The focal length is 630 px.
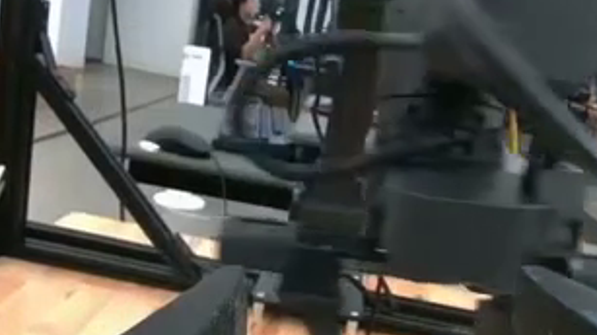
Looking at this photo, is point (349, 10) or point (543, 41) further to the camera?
point (349, 10)

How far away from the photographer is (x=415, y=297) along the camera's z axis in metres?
0.80

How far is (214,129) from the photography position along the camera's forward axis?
1.24 metres

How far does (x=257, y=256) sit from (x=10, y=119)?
0.54m

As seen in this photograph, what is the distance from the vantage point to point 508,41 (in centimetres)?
19.7

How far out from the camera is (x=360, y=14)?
1.790 ft

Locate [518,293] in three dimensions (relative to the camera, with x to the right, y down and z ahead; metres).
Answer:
(0.037, 0.021, 0.103)

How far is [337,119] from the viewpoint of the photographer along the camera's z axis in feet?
1.89

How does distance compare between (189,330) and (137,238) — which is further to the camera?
(137,238)

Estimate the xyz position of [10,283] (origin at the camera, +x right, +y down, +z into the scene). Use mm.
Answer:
(-306, 124, 683)

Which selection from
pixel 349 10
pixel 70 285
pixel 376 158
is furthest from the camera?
pixel 70 285

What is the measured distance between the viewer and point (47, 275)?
0.71 m

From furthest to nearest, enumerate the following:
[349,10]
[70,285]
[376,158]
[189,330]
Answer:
[70,285]
[349,10]
[376,158]
[189,330]

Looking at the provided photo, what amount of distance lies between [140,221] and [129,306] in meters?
0.10

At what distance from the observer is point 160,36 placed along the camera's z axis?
5302 millimetres

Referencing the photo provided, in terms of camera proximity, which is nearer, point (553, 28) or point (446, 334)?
point (553, 28)

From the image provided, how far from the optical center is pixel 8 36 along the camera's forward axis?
68.8 cm

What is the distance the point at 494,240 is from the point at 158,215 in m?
0.56

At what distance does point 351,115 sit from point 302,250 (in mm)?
319

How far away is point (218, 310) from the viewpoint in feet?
0.28

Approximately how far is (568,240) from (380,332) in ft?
1.60

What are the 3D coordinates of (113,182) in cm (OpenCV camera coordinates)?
(-20.8, 1.7, 72.3)

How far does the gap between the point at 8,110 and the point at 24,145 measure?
0.04m
